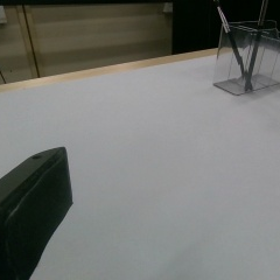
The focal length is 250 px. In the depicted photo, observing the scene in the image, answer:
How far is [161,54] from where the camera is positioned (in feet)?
6.26

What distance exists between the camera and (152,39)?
1797 mm

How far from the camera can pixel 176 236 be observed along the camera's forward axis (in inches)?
7.32

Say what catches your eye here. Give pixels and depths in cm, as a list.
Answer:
- organizer [253, 57]: 37.0 cm

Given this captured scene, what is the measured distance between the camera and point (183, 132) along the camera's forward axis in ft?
1.01

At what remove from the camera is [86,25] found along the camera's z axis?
149.8 centimetres

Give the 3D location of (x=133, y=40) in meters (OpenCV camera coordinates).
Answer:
(-0.039, -0.672, 1.715)

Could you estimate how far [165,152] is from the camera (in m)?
0.27

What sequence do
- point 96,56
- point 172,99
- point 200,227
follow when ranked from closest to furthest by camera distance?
point 200,227 → point 172,99 → point 96,56

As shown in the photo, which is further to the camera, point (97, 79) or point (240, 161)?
point (97, 79)

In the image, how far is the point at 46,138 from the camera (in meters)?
0.29

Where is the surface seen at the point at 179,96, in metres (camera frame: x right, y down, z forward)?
(0.062, -0.068, 0.393)

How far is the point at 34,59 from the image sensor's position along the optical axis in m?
1.43

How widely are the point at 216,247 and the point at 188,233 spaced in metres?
0.02

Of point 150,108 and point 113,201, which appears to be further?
point 150,108

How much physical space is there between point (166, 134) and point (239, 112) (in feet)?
0.41

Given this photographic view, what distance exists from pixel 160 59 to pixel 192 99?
0.28m

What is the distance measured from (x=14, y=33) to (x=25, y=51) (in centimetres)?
9.9
